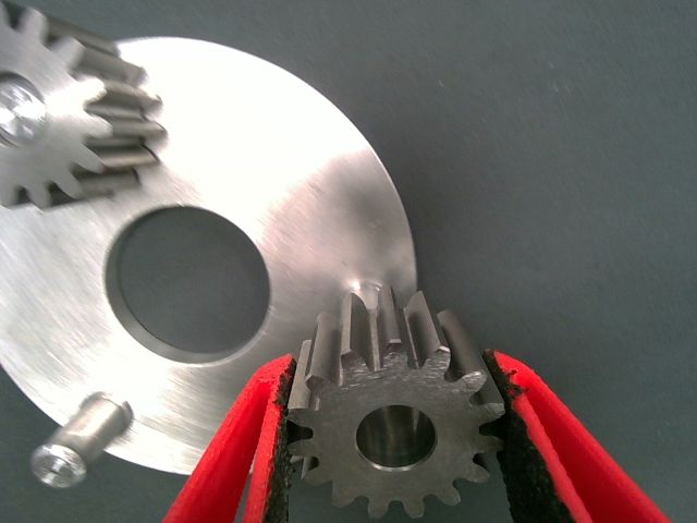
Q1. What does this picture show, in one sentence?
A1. It shows a red-fingered gripper holding a toothed metal gear next to a round metal plate that carries pins and another gear.

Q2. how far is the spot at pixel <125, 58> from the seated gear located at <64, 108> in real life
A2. 1.2 inches

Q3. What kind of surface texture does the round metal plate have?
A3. Shiny, with fine brushed scratches

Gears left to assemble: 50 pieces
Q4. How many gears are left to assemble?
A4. There are 50 pieces left to assemble.

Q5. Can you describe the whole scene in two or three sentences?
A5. A gripper with red fingers holds a metal gear above a dark grey surface. Beside it lies a round metal plate with a large hole in the middle and pins standing on it. Another gear sits on one of those pins at the upper left.

